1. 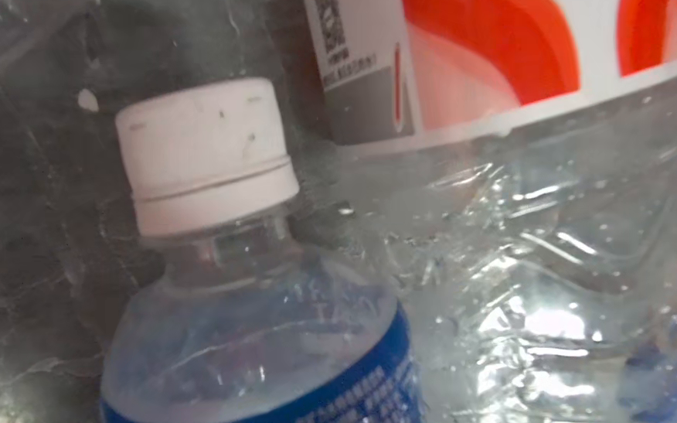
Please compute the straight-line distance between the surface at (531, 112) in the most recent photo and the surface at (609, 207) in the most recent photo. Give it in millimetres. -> 24 millimeters.
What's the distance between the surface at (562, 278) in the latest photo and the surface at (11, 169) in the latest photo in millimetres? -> 118 millimeters.
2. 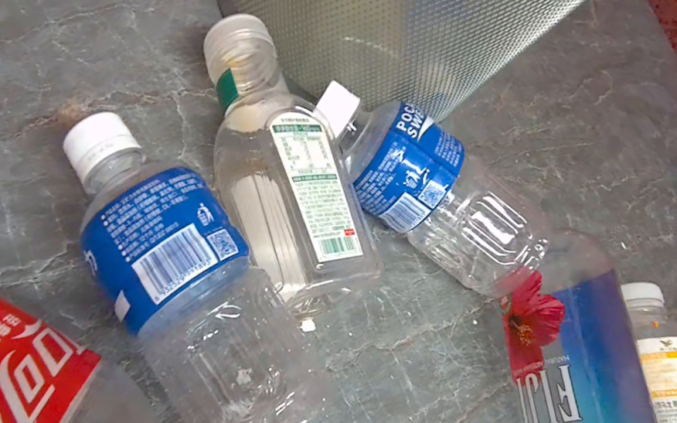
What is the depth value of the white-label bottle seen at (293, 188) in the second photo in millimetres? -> 251 millimeters.
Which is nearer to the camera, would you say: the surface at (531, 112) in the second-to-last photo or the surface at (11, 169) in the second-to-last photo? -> The surface at (531, 112) in the second-to-last photo.
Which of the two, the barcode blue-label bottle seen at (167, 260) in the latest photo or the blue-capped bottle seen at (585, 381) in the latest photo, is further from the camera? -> The blue-capped bottle.
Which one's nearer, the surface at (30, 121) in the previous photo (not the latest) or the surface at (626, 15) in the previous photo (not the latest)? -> The surface at (626, 15) in the previous photo (not the latest).
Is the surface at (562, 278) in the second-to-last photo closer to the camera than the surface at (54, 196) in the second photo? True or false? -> True.
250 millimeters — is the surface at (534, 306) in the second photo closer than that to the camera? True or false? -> False.
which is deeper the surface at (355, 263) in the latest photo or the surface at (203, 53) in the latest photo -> The surface at (203, 53) in the latest photo.
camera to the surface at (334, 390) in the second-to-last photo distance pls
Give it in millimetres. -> 81 millimeters.
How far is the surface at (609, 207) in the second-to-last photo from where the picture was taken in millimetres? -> 99 millimeters.
